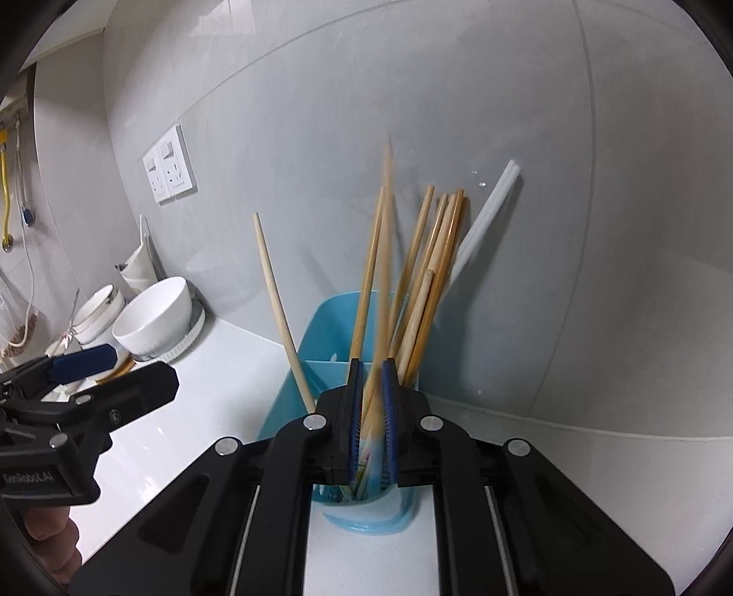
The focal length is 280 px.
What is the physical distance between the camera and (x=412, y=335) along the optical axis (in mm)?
147

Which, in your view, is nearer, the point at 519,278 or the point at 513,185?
the point at 513,185

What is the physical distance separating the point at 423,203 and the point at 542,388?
0.180 meters

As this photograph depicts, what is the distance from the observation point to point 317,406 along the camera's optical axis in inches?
3.58

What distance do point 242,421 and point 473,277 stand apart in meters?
0.294

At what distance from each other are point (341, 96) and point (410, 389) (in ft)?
0.557

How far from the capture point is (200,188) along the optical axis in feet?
0.881

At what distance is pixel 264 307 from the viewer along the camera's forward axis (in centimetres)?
34.4

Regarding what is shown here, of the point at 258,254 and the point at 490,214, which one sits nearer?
the point at 490,214

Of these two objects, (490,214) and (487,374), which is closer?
(490,214)

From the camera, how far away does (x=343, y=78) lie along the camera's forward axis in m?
0.135

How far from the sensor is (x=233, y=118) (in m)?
0.189

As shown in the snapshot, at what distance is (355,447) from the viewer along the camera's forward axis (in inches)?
2.90

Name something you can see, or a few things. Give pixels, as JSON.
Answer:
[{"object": "blurred chopstick", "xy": [385, 256]}]

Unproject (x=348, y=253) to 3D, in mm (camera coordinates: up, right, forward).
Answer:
(36, -20, 221)

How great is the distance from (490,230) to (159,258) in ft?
2.093

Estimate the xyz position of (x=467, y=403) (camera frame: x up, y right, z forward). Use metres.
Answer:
(-0.105, 0.095, 0.261)

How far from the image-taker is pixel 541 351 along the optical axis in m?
0.183
